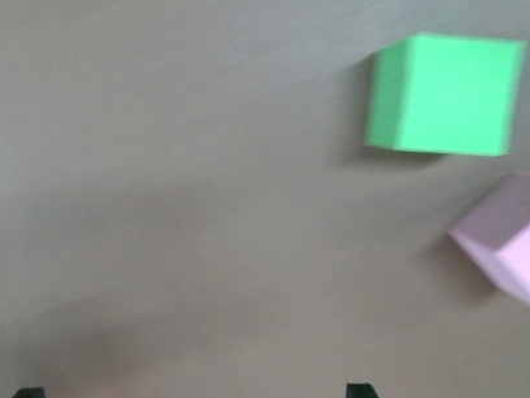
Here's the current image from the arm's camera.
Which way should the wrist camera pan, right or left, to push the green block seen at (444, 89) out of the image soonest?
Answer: left
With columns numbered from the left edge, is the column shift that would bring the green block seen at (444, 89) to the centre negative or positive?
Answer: negative
